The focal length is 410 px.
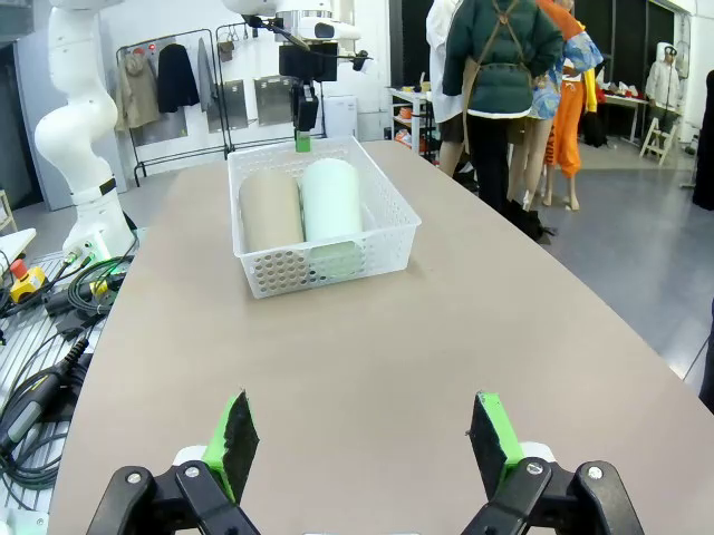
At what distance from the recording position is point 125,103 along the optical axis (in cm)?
302.9

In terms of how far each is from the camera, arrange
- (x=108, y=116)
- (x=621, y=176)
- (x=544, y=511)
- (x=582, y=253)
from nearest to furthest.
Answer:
(x=544, y=511) → (x=108, y=116) → (x=582, y=253) → (x=621, y=176)

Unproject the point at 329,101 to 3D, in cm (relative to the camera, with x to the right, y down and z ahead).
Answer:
(-31.8, -173.3, 370.2)

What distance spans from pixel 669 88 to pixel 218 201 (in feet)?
18.751

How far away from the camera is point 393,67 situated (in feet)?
12.231

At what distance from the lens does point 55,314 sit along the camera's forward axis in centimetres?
67.5

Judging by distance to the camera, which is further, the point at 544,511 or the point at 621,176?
the point at 621,176

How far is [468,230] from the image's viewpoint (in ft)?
1.931

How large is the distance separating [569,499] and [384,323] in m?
0.338

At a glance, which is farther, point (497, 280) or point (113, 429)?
point (497, 280)

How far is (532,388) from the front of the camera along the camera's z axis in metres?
0.330

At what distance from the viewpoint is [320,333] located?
0.409m

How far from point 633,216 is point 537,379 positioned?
3038 millimetres

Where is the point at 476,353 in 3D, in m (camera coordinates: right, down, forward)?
(0.110, 0.072, 0.372)

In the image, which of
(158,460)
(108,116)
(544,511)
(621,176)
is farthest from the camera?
(621,176)

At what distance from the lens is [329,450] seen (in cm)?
29.2

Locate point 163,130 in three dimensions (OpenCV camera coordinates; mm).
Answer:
(-1993, -1486, 3545)

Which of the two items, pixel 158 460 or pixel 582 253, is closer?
pixel 158 460

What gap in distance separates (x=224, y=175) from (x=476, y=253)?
0.611 meters

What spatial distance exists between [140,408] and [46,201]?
4.293 meters

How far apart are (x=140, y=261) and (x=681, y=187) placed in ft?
15.050

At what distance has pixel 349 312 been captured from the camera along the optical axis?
1.434ft

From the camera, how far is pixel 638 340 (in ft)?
1.199
